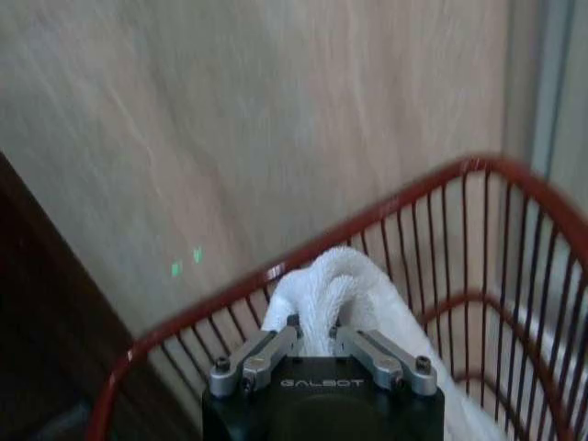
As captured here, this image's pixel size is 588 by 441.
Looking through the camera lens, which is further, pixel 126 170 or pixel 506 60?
pixel 506 60

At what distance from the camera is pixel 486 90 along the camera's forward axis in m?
0.352

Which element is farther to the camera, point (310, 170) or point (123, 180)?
point (310, 170)

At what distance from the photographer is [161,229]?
312mm

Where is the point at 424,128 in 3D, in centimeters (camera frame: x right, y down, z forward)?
(15.2, -8.4, 35.4)

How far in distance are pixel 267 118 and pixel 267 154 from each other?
0.095ft

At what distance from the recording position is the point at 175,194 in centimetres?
30.5

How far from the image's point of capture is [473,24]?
32.3cm

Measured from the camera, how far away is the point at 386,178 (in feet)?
1.197

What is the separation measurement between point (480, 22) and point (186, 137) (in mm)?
323

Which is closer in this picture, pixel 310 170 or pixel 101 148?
pixel 101 148

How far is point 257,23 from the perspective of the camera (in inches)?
10.69

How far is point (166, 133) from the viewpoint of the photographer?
283 millimetres

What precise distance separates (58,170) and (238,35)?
0.188 metres

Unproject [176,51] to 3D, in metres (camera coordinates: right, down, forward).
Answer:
(-0.105, -0.113, 0.263)

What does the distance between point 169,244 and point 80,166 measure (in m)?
0.096

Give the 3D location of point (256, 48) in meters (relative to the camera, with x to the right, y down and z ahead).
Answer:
(-0.037, -0.122, 0.278)

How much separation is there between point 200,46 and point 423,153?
26.6 centimetres

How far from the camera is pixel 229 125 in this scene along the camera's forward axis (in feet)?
0.976

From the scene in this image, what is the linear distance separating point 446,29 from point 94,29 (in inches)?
13.22

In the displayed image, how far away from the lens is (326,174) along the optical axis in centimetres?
34.3
